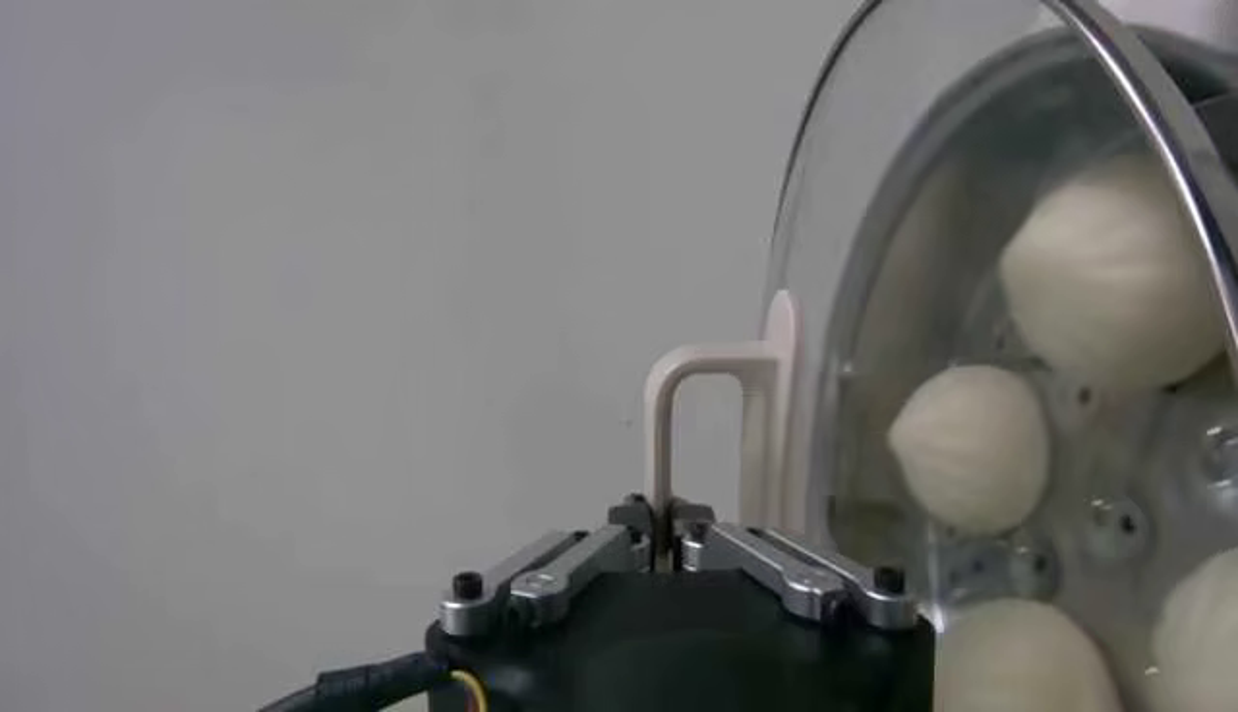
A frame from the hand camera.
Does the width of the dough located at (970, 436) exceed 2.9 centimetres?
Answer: yep
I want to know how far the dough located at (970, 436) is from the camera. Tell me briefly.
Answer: From where the picture was taken, the dough located at (970, 436) is about 26.9 centimetres away.
